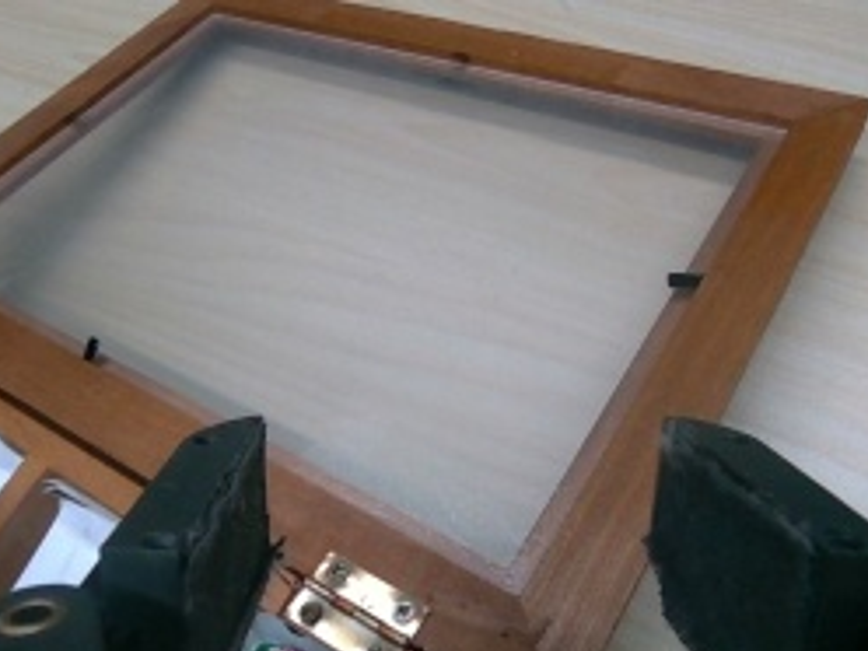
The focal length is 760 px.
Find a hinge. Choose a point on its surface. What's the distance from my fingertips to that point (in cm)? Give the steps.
Where the fingertips would meet: pixel (454, 463), depth ≈ 11.2 cm
Hinge: pixel (351, 610), depth ≈ 14.5 cm
Forward = object depth - fingertip depth = 14.5 - 11.2 = 3.3 cm
Right of the fingertips ≈ -1.7 cm
Down from the fingertips ≈ 3.0 cm
Total distance = sqrt(forward^2 + right^2 + down^2) = sqrt(3.3^2 + (-1.7)^2 + 3.0^2) = 4.8 cm
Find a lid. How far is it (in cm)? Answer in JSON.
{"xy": [414, 236], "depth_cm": 24.8}
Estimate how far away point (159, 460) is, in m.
0.17
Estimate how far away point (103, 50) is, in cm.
33.9
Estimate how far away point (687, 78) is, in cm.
22.8
